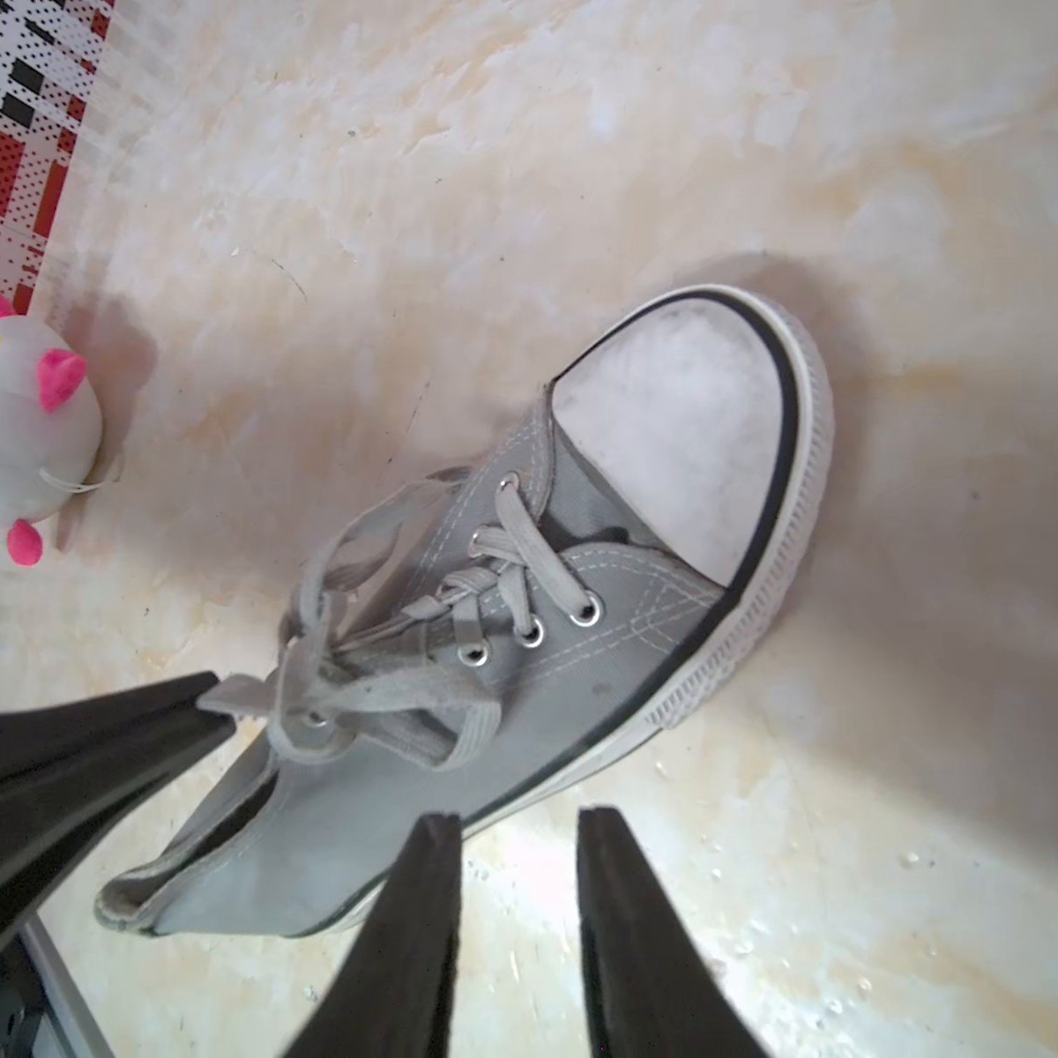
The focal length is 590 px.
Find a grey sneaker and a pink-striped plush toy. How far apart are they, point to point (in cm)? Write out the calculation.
Grey sneaker: pixel (584, 597), depth ~ 15.1 cm
Pink-striped plush toy: pixel (3, 406), depth ~ 34.9 cm
Gap across the image ~ 32.8 cm
Depth gap = 34.9 - 15.1 = 19.8 cm
Straight-line distance = sqrt(gap across the image**2 + depth gap**2) = sqrt(32.8**2 + 19.8**2) = 38.3 cm
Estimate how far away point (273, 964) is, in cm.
24.4
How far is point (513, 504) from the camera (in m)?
0.163
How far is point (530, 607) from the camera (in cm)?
15.9
